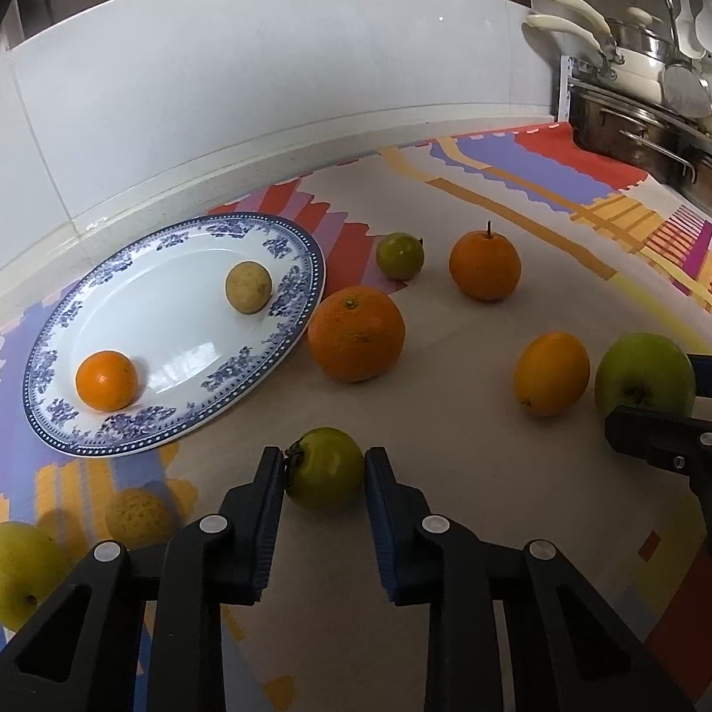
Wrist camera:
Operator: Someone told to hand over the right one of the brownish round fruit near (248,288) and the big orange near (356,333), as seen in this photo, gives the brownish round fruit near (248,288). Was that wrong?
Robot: Yes.
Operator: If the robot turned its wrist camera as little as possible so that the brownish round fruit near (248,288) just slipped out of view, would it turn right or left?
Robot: Right.
